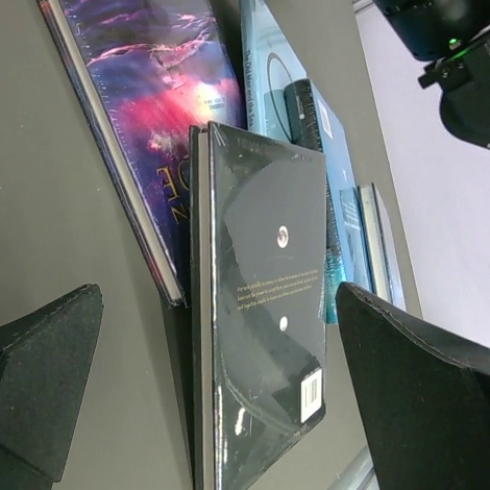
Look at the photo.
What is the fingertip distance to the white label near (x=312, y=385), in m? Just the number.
0.202
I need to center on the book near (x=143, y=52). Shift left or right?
left
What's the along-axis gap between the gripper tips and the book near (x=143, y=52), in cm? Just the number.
16.8
